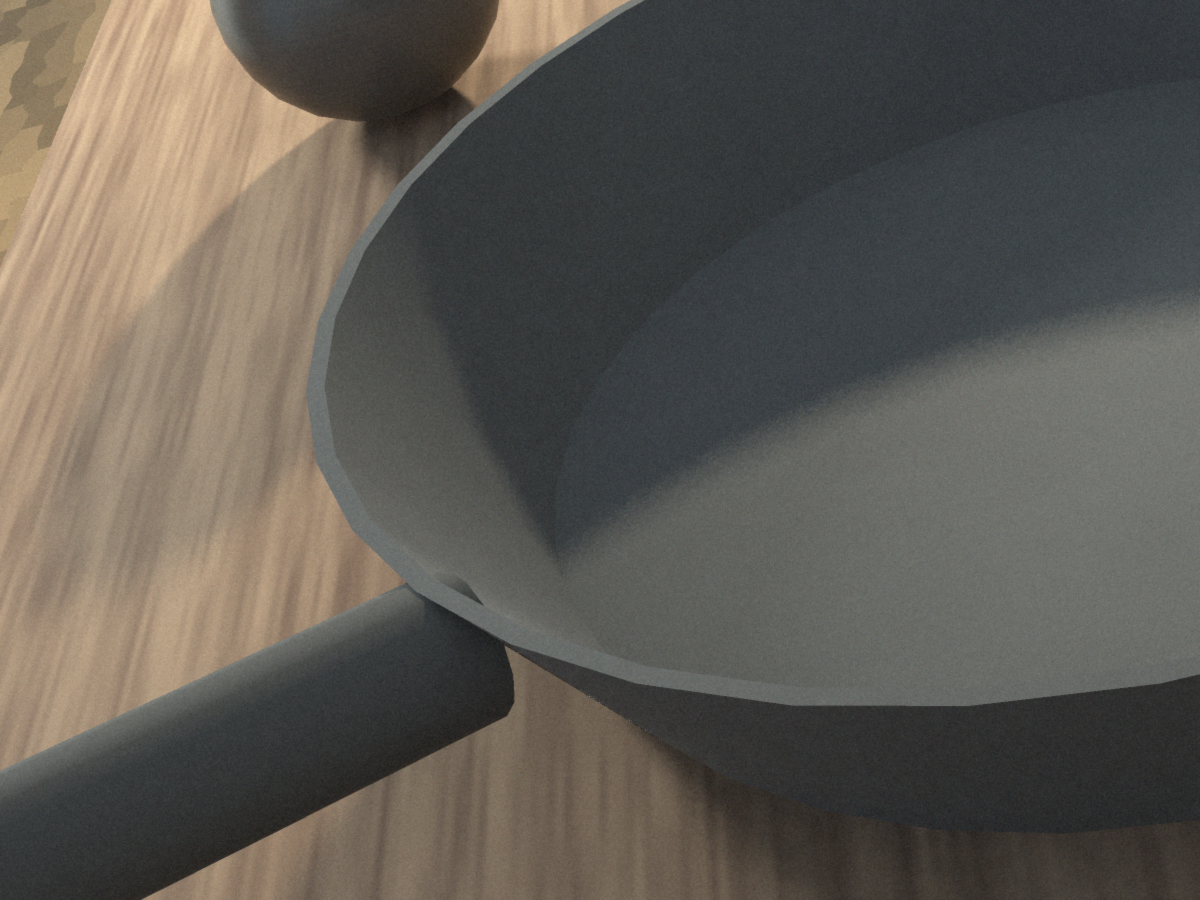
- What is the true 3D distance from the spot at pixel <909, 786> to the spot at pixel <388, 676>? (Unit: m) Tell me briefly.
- Around 0.067 metres, point to point.
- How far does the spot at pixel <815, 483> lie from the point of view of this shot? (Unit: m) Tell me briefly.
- Around 0.375 metres.
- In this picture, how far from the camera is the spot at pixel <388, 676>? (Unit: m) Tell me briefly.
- Depth: 0.303 metres.
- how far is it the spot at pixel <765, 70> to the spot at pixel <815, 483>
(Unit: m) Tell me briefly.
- Approximately 0.107 metres.
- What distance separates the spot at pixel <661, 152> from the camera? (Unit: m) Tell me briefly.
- About 0.441 metres.
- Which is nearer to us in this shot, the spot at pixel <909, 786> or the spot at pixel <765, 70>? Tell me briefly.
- The nearer one is the spot at pixel <909, 786>.
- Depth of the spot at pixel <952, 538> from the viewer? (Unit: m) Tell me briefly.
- Estimated at 0.353 metres.
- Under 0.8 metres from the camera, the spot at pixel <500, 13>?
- Yes.
